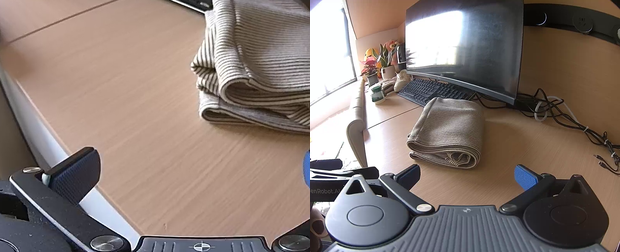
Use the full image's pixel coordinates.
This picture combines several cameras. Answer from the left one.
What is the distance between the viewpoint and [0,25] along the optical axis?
0.401m

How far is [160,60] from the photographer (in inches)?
14.19

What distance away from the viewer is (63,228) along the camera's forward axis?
0.252ft

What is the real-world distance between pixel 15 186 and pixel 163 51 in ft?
1.001

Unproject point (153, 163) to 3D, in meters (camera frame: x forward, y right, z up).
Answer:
(0.268, -0.002, -0.032)

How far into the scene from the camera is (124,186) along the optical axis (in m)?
0.252

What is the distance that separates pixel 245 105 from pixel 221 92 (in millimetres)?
30

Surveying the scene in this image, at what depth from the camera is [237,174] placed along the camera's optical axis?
0.260m

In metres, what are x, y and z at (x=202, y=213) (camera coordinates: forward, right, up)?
(0.237, 0.035, -0.068)

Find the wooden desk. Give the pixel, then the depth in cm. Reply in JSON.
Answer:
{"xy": [114, 65], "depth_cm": 35.1}

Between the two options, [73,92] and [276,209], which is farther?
[73,92]

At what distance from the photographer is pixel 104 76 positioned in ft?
1.112

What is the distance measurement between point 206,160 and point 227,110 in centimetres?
4.8

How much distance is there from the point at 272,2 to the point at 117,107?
214mm

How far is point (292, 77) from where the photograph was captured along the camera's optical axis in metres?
0.258

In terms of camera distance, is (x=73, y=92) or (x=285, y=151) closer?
(x=285, y=151)

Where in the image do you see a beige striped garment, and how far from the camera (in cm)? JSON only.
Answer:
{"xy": [268, 56], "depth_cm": 27.5}

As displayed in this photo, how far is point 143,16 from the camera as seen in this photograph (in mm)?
424

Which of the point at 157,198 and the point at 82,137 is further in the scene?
the point at 82,137
